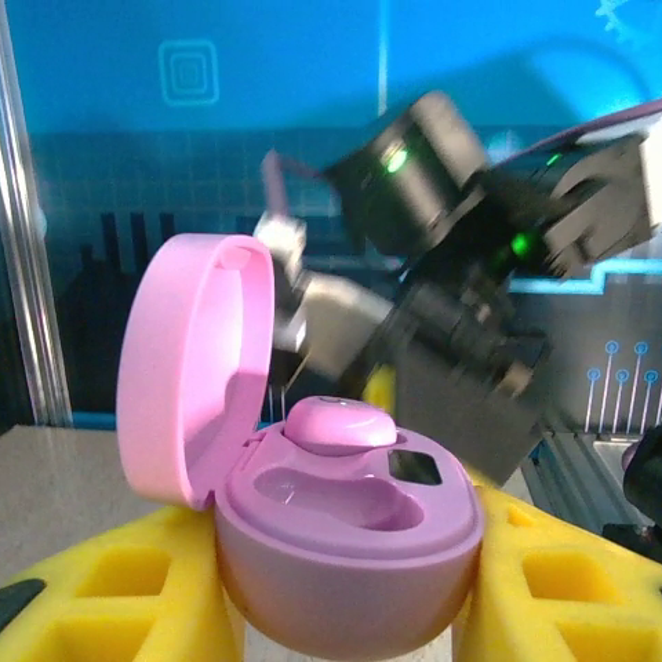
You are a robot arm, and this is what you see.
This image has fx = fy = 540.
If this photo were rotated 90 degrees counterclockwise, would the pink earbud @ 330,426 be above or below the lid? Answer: above
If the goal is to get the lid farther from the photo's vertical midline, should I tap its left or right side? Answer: right
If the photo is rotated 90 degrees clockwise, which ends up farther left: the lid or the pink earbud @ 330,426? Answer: the pink earbud
